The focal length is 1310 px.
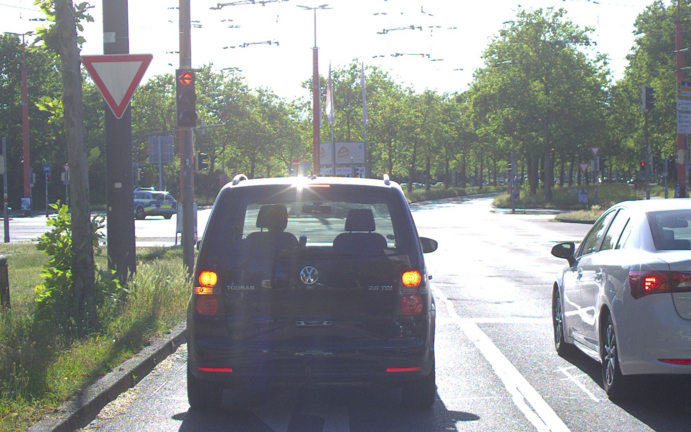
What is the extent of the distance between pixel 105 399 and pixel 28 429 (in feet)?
3.81

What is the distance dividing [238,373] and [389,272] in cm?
118

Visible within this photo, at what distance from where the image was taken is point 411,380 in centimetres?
850

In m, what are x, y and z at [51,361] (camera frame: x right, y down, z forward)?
(-2.18, 1.07, 9.71)

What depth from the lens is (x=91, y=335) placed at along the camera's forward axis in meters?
12.4

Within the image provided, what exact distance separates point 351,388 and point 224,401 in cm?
92

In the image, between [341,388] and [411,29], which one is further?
[411,29]

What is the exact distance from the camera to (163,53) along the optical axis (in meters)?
15.0

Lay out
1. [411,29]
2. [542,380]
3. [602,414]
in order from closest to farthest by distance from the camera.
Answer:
[602,414]
[542,380]
[411,29]

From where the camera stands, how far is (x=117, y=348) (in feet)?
36.2

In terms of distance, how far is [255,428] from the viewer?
8.49 m

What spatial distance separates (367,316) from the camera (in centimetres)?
844

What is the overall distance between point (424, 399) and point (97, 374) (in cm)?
258

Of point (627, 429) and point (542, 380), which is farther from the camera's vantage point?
point (542, 380)

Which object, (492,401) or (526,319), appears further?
(526,319)

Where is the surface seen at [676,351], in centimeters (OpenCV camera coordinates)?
(220, 90, 869)

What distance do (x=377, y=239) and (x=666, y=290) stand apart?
197 centimetres

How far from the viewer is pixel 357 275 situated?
27.9 ft

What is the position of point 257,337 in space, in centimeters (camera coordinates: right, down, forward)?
(-58, 79, 854)

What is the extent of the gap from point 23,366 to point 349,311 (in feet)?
8.67

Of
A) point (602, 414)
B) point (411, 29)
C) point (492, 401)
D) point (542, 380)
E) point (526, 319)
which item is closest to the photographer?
point (602, 414)

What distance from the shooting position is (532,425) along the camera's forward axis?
861 centimetres

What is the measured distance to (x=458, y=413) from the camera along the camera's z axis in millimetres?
9171
